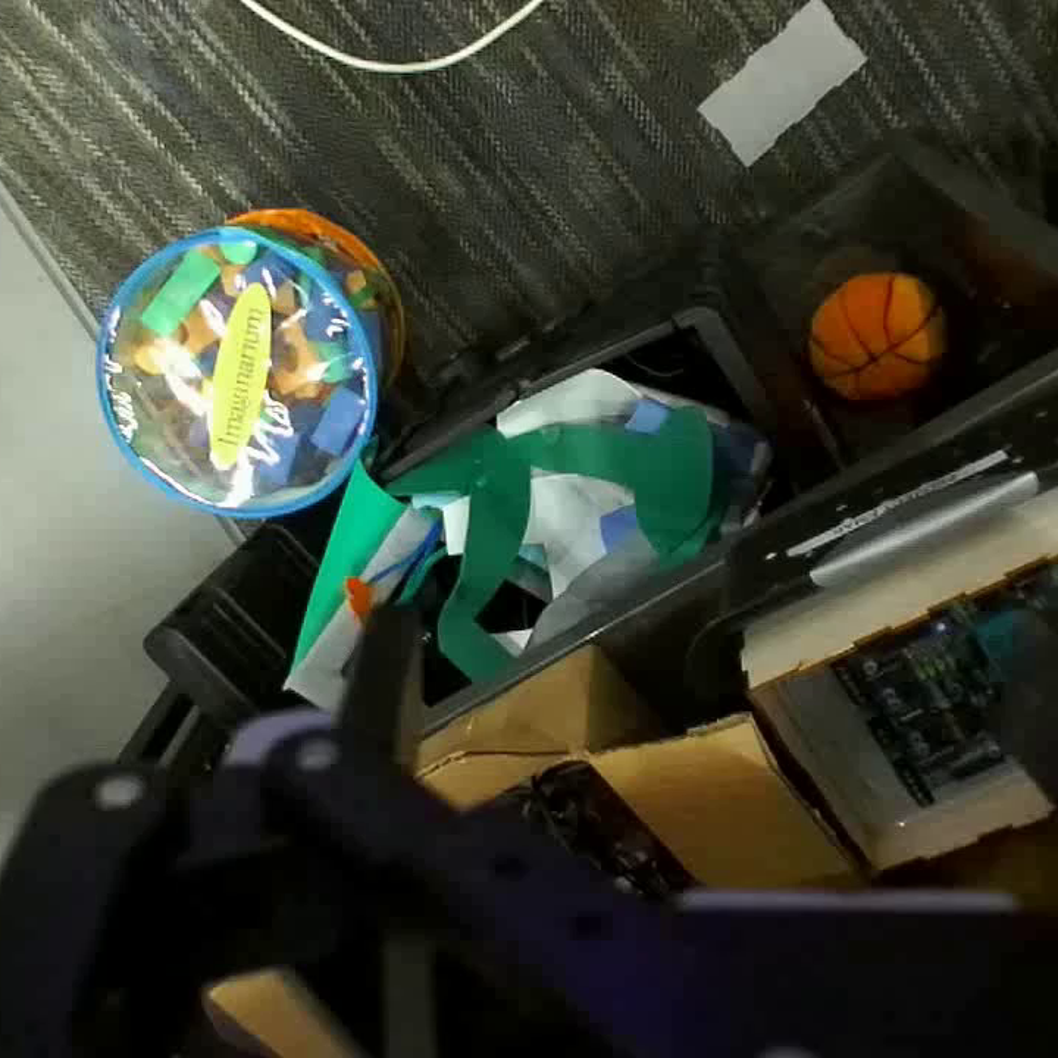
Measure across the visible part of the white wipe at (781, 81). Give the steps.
True span ≈ 9.6 cm
Edges: (755, 51), (808, 112)
Apparent span = sqrt((808 - 755)^2 + (112 - 51)^2) = 81 px
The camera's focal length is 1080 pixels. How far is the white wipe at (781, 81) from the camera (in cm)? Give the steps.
Depth = focal length * true span / apparent span = 1080 * 9.6 / 81 = 128.0 cm
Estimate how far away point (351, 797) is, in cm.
10.7
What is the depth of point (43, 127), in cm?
142.1
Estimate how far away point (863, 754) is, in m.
0.566
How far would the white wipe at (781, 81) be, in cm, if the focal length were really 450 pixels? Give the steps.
Depth = focal length * true span / apparent span = 450 * 9.6 / 81 = 53.3 cm
